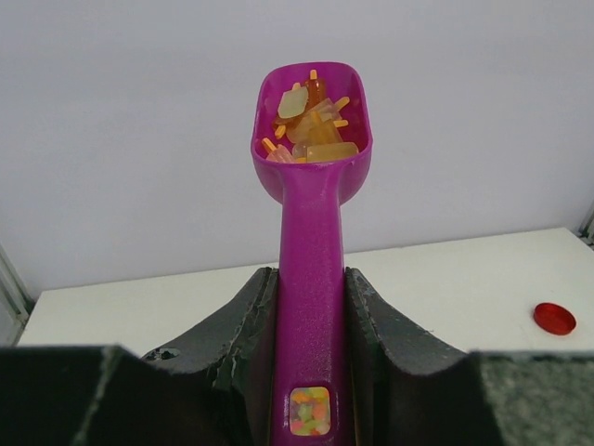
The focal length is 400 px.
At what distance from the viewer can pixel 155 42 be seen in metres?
0.553

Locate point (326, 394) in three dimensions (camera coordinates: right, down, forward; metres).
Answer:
(0.008, 0.044, 0.104)

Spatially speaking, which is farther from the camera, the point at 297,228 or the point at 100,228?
the point at 100,228

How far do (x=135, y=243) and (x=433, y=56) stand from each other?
1.953 feet

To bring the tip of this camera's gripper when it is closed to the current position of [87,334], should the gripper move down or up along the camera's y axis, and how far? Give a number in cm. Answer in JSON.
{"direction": "down", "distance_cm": 16.3}

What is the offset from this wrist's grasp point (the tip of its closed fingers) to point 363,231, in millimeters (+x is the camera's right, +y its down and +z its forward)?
(127, -2, 652)

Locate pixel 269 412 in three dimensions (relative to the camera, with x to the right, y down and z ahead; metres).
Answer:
(-0.007, 0.046, 0.098)

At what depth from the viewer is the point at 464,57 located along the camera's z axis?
2.047ft

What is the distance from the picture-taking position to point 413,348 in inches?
2.92

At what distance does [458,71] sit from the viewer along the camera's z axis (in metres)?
0.636

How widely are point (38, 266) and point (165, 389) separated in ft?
2.702

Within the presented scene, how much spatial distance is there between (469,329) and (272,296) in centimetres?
63.5

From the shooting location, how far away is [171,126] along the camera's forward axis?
2.047 feet

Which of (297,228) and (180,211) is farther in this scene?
(180,211)

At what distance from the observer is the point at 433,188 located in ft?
2.509

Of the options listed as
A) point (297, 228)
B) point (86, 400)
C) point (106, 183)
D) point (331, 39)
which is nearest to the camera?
point (86, 400)

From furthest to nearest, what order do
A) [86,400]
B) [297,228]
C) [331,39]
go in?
[331,39] > [297,228] > [86,400]

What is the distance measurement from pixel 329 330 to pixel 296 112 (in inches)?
5.14

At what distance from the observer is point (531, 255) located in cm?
79.8

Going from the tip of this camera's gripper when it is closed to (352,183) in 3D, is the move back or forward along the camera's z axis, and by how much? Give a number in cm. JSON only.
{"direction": "forward", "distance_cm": 2.6}

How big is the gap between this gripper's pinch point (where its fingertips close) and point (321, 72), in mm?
133

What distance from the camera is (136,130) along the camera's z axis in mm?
619

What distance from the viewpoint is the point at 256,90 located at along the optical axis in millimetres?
611

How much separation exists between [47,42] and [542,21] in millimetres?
714

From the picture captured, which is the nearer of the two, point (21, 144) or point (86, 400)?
point (86, 400)

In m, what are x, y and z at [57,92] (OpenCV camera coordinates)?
(-0.331, -0.180, 0.571)

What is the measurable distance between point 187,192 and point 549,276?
2.274 feet
